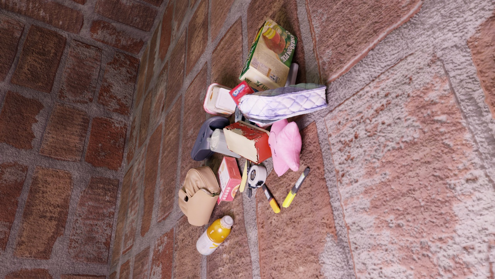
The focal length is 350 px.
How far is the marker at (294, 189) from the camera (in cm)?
90.2
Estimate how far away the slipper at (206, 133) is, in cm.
136.1
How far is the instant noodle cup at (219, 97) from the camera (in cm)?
130.9
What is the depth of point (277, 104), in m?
0.84
